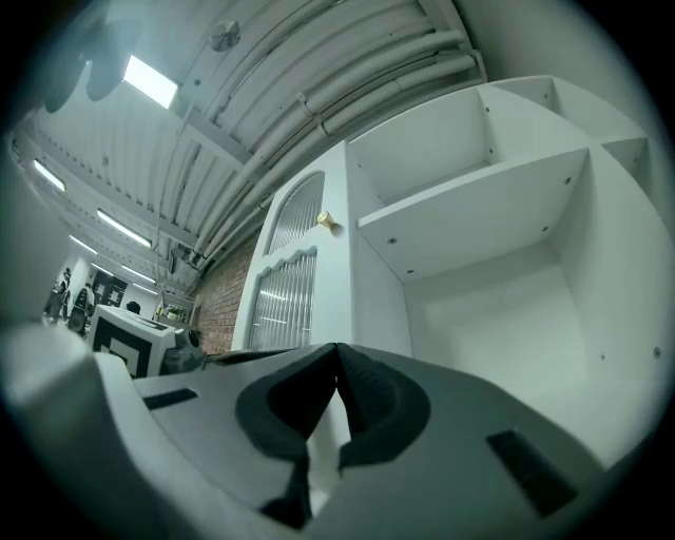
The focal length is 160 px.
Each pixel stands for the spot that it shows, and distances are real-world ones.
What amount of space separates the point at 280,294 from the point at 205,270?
3344 millimetres

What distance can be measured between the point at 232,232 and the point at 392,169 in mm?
1677

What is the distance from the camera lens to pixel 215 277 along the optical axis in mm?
1889

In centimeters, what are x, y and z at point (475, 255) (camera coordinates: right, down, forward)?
(27.9, -2.5, 26.3)

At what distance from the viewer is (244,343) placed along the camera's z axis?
259 mm

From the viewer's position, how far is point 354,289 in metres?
0.17

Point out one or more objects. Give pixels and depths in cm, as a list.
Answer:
- shelf board (475, 206): 16.5 cm

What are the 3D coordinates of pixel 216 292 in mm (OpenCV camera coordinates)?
(-1400, 288, 1592)

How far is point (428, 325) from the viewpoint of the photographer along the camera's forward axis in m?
0.30

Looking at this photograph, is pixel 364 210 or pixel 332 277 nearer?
pixel 332 277

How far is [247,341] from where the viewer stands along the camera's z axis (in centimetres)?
26.2

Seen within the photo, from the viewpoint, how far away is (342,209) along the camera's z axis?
22.7cm

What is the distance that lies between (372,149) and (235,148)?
133.6cm

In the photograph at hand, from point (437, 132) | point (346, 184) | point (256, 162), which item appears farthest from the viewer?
point (256, 162)

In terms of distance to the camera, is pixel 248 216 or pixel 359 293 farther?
pixel 248 216

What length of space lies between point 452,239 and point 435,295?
5.69 inches

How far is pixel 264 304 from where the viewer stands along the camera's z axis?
278 mm

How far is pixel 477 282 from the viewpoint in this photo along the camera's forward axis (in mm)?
274
